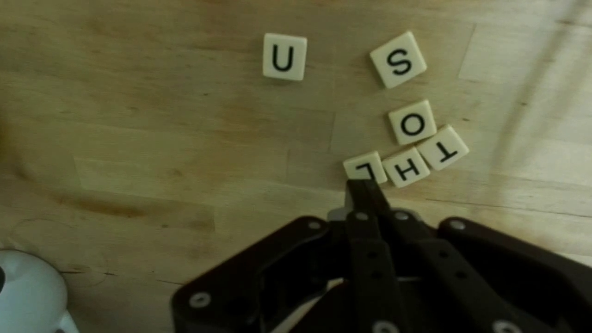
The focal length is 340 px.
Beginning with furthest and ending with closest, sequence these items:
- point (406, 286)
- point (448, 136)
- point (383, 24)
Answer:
1. point (448, 136)
2. point (383, 24)
3. point (406, 286)

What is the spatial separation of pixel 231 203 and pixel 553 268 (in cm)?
15.6

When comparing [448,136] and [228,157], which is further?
[228,157]

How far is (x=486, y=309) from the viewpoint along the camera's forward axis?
0.073 meters

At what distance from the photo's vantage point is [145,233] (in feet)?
0.738

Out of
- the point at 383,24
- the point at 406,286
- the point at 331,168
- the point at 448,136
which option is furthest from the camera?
the point at 331,168

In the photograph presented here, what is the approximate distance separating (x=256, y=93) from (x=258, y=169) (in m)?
0.044

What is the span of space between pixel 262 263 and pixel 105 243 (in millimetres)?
184

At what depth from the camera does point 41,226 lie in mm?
231

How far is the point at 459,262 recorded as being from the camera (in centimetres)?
9.3

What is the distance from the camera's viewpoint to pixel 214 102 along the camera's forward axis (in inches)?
6.68

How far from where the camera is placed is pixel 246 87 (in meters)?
0.164

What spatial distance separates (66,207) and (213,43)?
152 millimetres

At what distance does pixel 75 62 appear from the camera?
0.165m

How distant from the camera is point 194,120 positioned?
176 millimetres

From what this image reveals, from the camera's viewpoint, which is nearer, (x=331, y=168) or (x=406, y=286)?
(x=406, y=286)

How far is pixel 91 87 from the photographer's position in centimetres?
17.1

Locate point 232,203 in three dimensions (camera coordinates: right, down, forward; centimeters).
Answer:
(-4.0, 2.1, 20.4)

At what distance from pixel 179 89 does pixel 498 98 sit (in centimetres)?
15.1

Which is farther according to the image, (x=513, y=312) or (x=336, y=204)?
(x=336, y=204)

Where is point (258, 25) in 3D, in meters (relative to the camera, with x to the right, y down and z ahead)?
(-0.018, -0.062, 0.148)

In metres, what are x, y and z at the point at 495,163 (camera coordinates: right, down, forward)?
(0.100, -0.002, 0.173)

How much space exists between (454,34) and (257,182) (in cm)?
12.1
